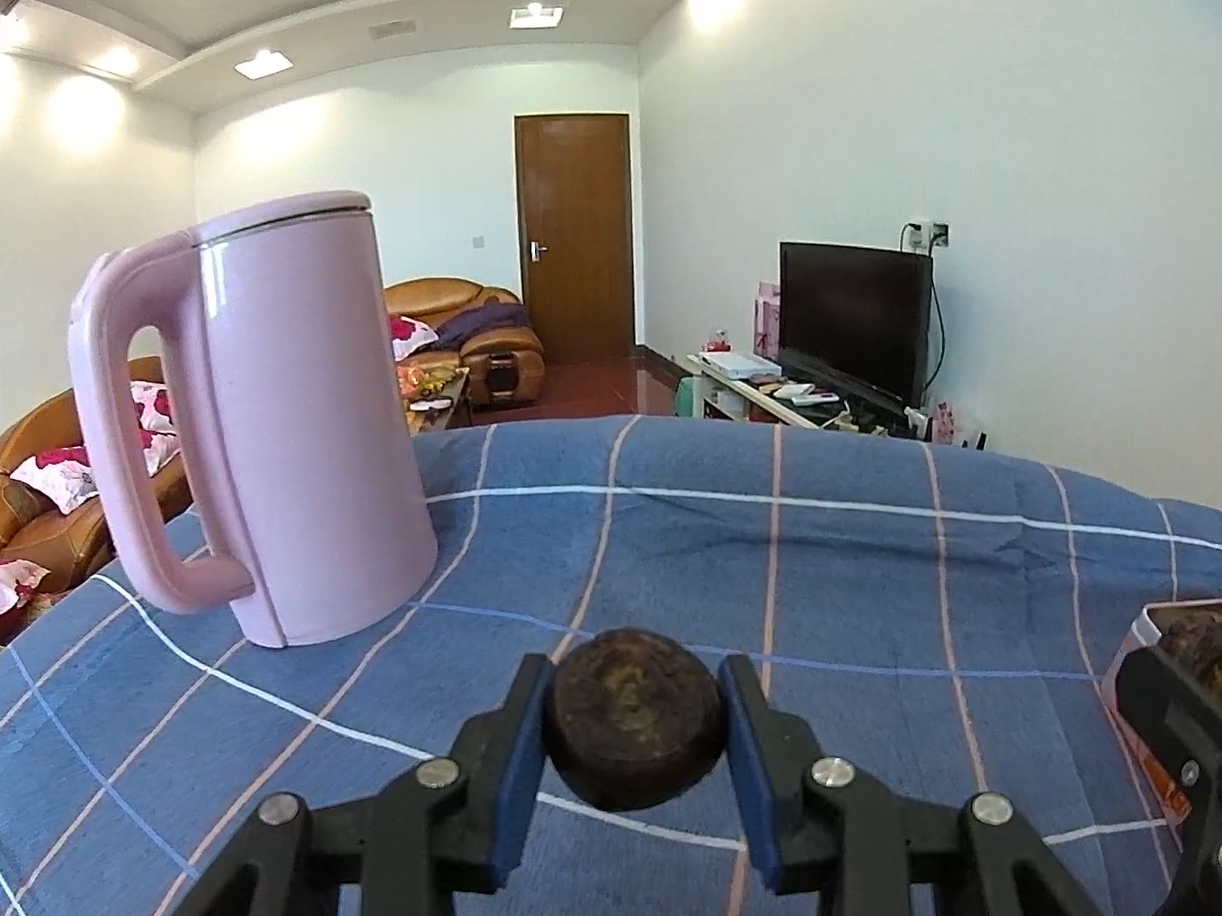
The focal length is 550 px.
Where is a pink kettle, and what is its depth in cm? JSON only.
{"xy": [293, 424], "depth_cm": 20.2}
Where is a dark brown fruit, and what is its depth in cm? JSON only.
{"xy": [634, 729], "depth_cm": 9.7}
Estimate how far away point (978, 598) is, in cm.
23.8
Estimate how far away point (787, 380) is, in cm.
187.4
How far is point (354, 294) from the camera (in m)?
0.209
